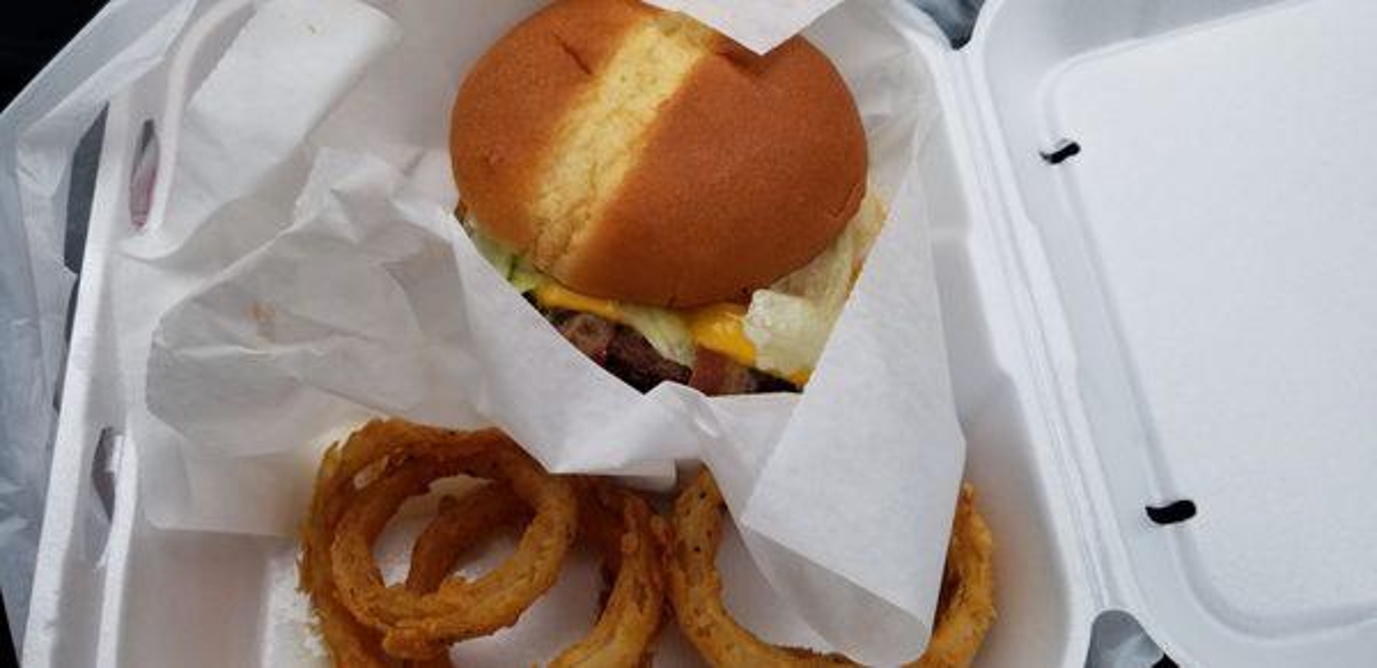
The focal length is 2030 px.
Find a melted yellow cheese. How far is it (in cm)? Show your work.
Pixel: (698, 322)
Endpoints: (535, 290), (808, 370)
Span in pixels = √((808 - 535)² + (370 - 290)²) = 284 px
Real span ≈ 7.6 cm
Depth = focal length × real span / span in pixels = 2030 × 7.6 / 284 = 54.3 cm
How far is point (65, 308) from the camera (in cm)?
53.6
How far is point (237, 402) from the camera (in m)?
0.517
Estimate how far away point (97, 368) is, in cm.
53.2
